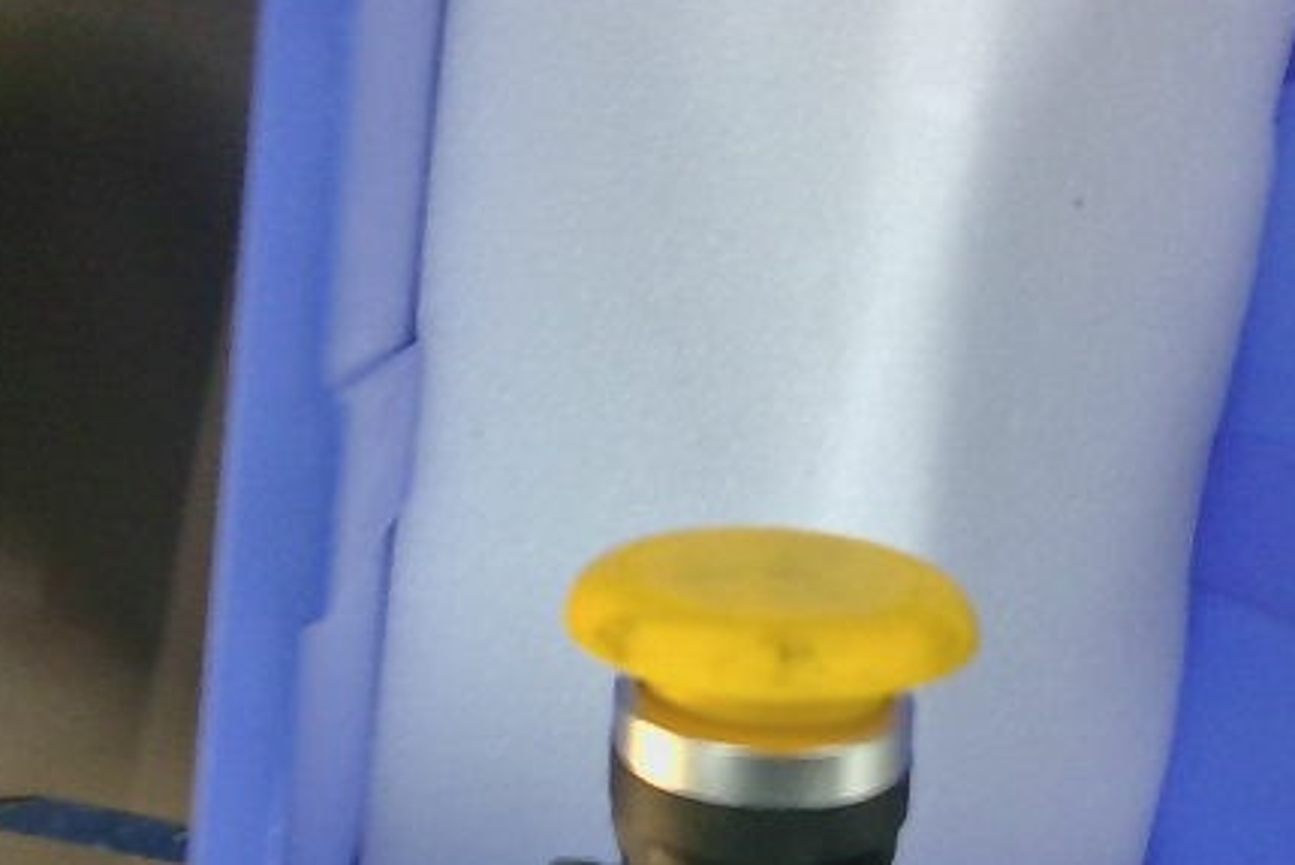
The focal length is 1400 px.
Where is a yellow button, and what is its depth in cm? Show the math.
Location: (745, 628)
Opposite edges: (570, 628), (977, 628)
Size in the image = 977 - 570 = 407 px
Actual size: about 4.2 cm
Distance = focal length * actual size / size in the image = 1400 * 4.2 / 407 = 14.4 cm
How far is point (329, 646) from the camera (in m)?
0.223
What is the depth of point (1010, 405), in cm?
31.4
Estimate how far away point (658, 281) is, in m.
0.303
